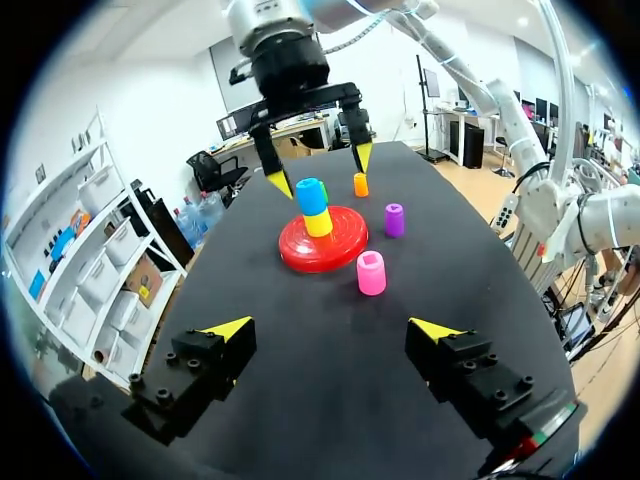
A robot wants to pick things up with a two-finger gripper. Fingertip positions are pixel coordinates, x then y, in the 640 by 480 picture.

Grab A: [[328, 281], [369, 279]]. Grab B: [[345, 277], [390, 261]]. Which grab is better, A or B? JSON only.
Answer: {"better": "B", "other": "finger_hits_object"}

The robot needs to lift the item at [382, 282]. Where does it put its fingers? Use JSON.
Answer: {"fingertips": [[351, 278], [392, 274]]}

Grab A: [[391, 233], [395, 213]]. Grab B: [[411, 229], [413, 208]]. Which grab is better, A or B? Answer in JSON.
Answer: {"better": "A", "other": "misses"}

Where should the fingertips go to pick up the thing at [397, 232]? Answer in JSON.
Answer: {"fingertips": [[379, 223], [408, 223]]}

